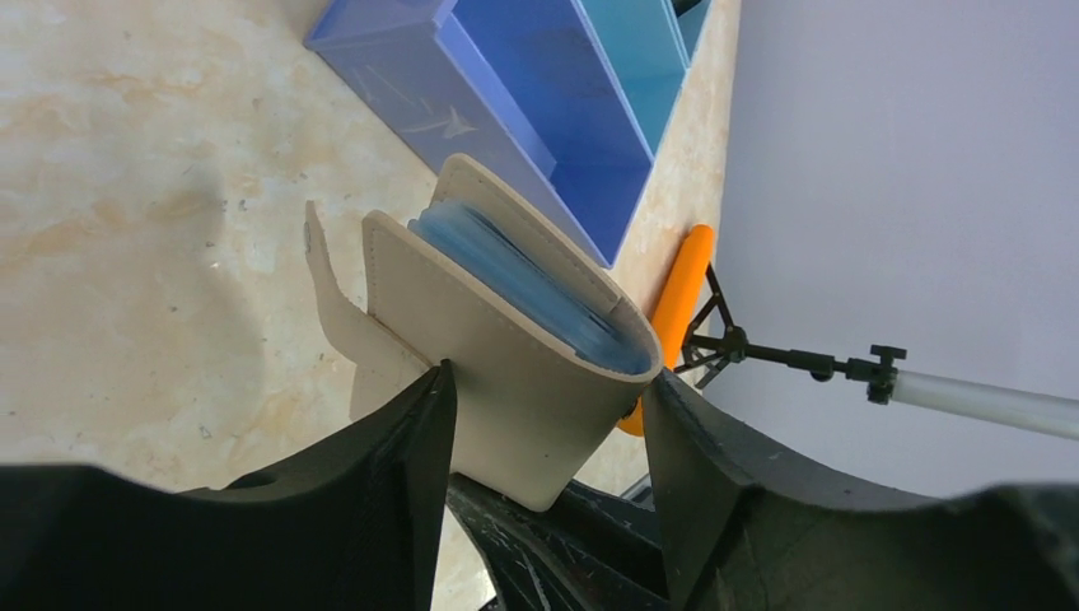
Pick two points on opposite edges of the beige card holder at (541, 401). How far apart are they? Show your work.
Real size ≈ 7.3 cm
Edges: (364, 245), (600, 442)
Apparent size = √((600 − 364)² + (442 − 245)²) = 307 px
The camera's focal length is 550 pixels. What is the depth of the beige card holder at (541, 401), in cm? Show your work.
Distance = focal length × real size ÷ apparent size = 550 × 7.3 ÷ 307 = 13.1 cm
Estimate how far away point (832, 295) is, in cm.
65.5
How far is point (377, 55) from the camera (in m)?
0.207
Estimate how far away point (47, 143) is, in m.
0.160
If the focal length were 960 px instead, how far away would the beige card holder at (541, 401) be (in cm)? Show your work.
Distance = focal length × real size ÷ apparent size = 960 × 7.3 ÷ 307 = 22.8 cm
